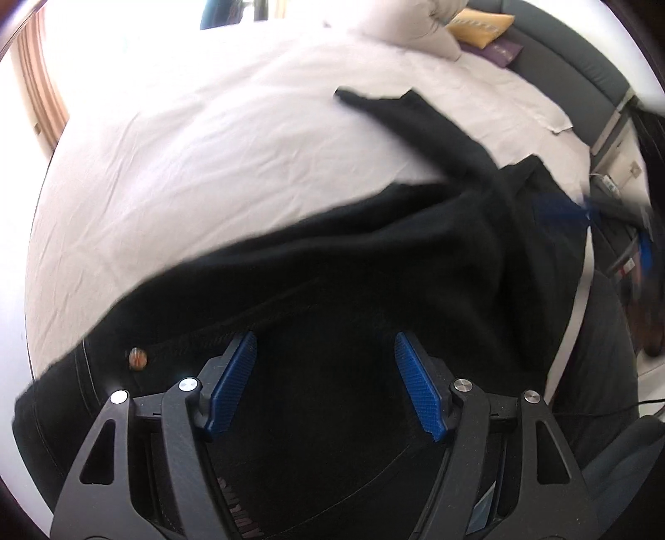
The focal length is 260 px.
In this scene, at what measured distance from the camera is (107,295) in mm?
140

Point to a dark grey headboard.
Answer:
[573, 70]

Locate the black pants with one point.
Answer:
[374, 283]

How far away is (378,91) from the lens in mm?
383

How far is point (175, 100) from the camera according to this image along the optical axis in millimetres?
292

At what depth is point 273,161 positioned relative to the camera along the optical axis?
228mm

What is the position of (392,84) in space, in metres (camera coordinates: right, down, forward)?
(0.136, -0.394, 0.424)

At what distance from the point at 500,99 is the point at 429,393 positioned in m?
1.104

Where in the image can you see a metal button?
[137,358]

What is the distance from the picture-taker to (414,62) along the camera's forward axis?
612 mm

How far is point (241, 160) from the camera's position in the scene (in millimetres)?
224

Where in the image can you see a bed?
(207, 158)

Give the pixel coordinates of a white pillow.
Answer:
(415, 25)

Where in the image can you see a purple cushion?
[498, 52]

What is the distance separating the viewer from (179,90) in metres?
0.313

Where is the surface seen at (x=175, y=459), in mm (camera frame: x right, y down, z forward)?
(-37, 45, 41)

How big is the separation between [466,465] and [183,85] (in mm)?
571

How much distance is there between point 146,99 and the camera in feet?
0.980

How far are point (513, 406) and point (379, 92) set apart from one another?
0.492 m
